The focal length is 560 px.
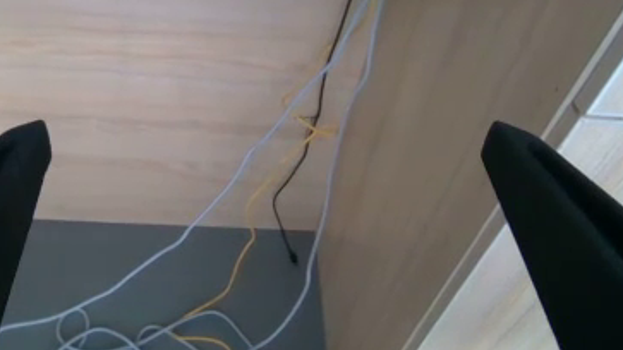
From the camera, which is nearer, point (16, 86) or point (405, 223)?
point (405, 223)

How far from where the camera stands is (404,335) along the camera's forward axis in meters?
0.76

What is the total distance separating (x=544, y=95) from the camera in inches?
19.34

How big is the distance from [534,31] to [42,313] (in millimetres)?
993

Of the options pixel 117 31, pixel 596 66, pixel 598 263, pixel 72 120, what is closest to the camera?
pixel 598 263

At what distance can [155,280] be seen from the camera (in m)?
1.16

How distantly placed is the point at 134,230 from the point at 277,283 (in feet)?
1.08

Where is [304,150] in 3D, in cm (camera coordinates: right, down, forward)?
(-1.3, -4.5, 112.2)

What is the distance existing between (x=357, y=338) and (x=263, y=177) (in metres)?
0.38

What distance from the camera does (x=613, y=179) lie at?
1.697 ft

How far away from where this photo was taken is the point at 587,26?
44.9 cm

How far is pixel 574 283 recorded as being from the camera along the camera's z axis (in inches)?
4.25

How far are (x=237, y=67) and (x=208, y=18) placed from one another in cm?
10.6

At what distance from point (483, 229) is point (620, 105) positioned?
0.17 m

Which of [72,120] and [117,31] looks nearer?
[117,31]

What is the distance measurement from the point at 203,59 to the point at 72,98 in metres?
0.25

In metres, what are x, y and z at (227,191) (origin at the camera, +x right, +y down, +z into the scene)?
(-0.173, 0.038, 1.189)

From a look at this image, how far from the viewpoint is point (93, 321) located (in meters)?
1.09

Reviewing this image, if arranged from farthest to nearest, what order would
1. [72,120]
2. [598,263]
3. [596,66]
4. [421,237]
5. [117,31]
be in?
1. [72,120]
2. [117,31]
3. [421,237]
4. [596,66]
5. [598,263]

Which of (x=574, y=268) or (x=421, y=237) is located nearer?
(x=574, y=268)

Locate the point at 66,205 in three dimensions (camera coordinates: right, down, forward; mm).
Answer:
(-527, 69, 1185)

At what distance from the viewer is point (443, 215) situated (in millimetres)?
660

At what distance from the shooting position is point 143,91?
0.98m
